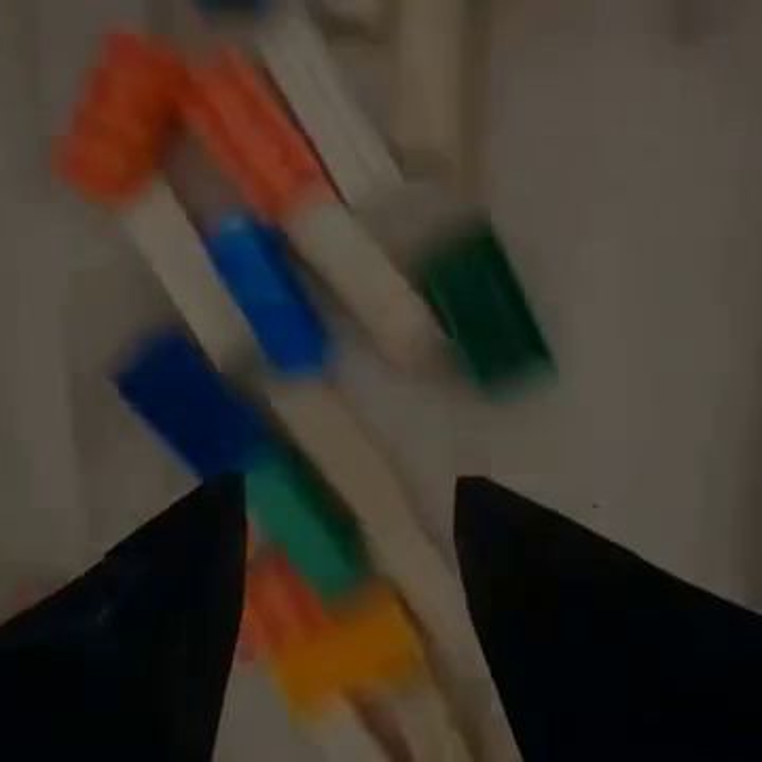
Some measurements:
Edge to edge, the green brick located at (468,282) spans 3.4 cm.
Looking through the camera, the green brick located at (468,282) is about 28.7 cm away.
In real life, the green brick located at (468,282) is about 6.5 cm long.
